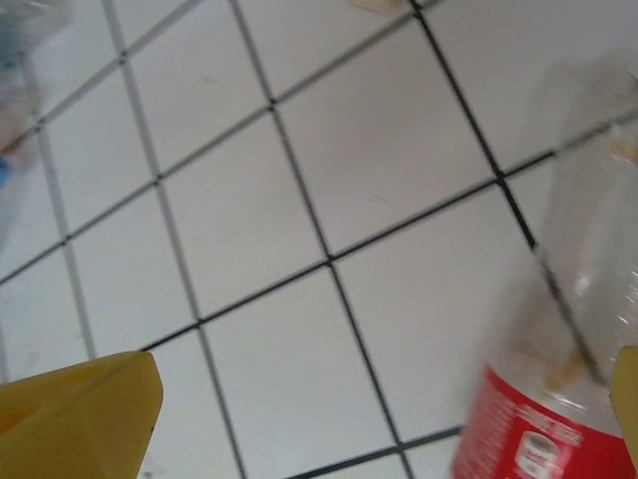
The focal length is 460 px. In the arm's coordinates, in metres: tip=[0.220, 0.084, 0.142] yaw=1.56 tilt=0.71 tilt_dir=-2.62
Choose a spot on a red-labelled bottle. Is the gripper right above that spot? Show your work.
Red-labelled bottle: at (584, 327)
Where the gripper would land: (498, 310)
Error right in the picture ≈ 0.036 m
Error up in the picture ≈ -0.007 m
Picture right, in the arm's axes = (cos(yaw), sin(yaw)) = (cos(1.56), sin(1.56)) = (0.011, 1.000)
Picture up, in the arm's axes = (-sin(yaw), cos(yaw)) = (-1.000, 0.011)
Move = error right × picture right + error up × picture up = 0.036 × (0.011, 1.000) + (-0.007) × (-1.000, 0.011) = (0.007, 0.036) m
Goal = tip + move = (0.220, 0.084) + (0.007, 0.036) = (0.227, 0.120) m
Length of the move = √(0.007² + 0.036²) = 0.037 m
Lined up (within 0.02 m)? 0.037 ≥ 0.02, so no
